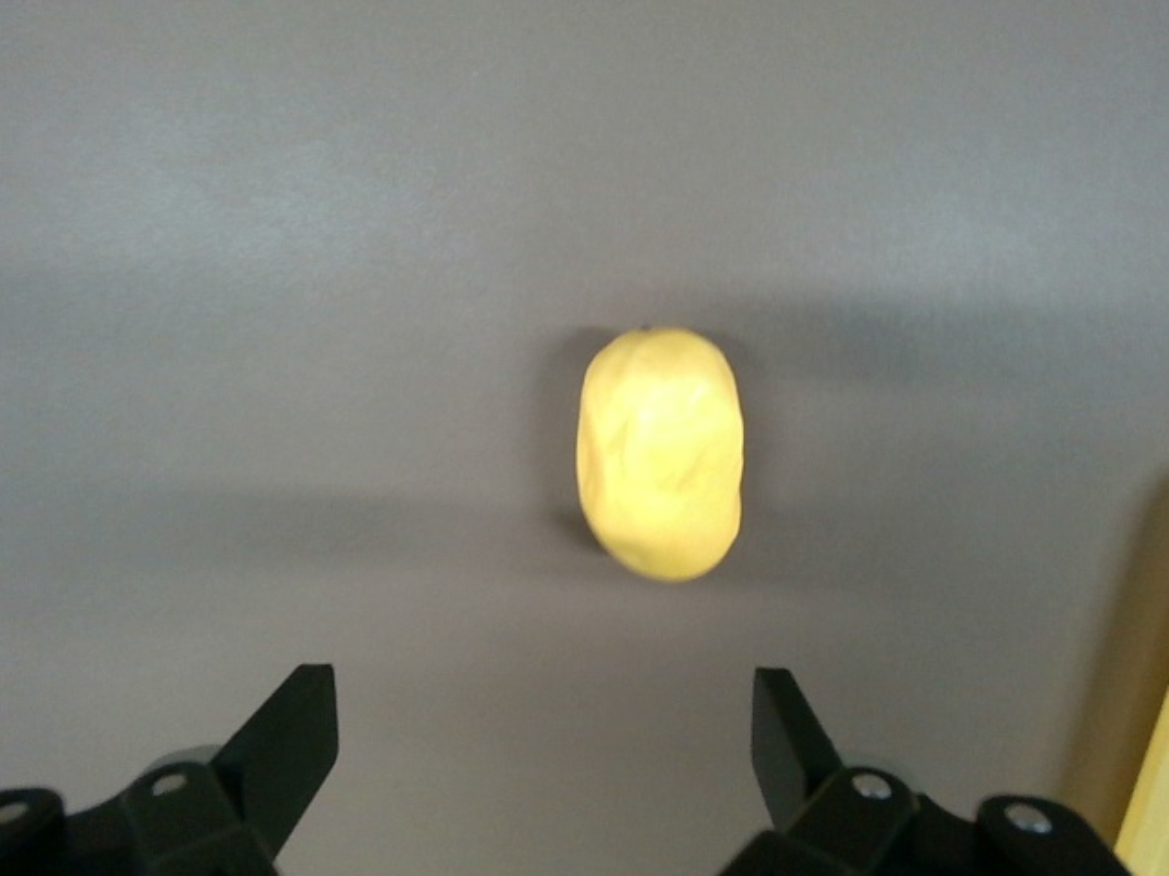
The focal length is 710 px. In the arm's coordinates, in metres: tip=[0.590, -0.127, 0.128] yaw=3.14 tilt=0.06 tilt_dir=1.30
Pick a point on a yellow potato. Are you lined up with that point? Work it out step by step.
Yellow potato: pixel (660, 433)
Where the gripper would land: (568, 559)
Offset right in the image ≈ 0.032 m
Offset up in the image ≈ 0.057 m
Image right, in the arm's axes = (cos(yaw), sin(yaw)) = (cos(3.14), sin(3.14)) = (-1.000, 0.002)
Image up, in the arm's axes = (-sin(yaw), cos(yaw)) = (-0.002, -1.000)
Move = offset right * image right + offset up * image up = 0.032 * (-1.000, 0.002) + 0.057 * (-0.002, -1.000) = (-0.032, -0.057) m
Target = tip + move = (0.590, -0.127) + (-0.032, -0.057) = (0.558, -0.184) m
Distance to move = sqrt((-0.032)^2 + (-0.057)^2) = 0.065 m
Lined up (within 0.02 m)? 0.065 >= 0.02, so no
